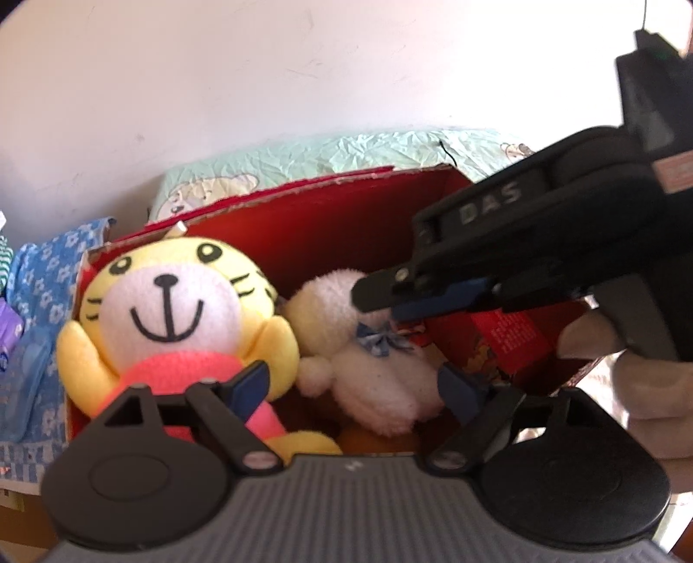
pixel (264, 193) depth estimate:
0.207 m
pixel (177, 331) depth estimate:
0.133 m
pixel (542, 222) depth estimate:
0.070 m
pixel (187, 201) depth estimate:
0.412 m
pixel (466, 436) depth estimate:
0.068 m
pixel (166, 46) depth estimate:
0.314 m
